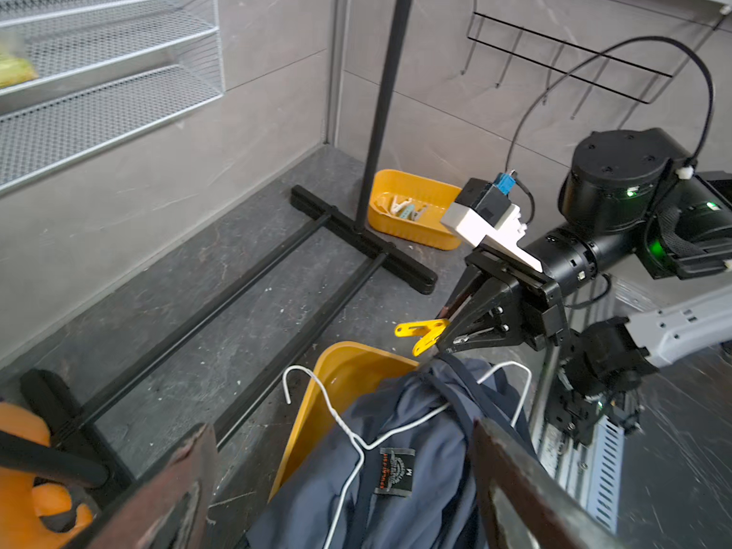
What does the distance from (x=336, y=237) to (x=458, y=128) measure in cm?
38.6

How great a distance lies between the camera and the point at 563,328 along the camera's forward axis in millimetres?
288

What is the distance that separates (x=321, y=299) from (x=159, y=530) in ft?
1.797

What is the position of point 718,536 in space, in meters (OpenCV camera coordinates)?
(0.494, 0.346, 0.504)

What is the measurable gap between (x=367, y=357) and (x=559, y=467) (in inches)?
12.94

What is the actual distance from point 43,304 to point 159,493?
2.055ft

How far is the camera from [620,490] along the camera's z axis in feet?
1.693

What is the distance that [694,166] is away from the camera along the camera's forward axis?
0.248m

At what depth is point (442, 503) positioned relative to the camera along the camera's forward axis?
31.7 centimetres

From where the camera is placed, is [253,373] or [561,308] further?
[253,373]

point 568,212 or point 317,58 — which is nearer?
point 568,212

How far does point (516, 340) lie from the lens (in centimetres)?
31.3

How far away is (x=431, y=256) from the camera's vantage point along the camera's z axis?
28.87 inches

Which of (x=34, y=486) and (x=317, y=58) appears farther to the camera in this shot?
(x=317, y=58)

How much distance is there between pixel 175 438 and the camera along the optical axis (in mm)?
438

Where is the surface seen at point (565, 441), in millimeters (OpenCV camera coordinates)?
(315, 249, 544)

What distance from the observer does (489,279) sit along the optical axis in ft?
0.993

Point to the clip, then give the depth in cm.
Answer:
(423, 331), 31.3 cm
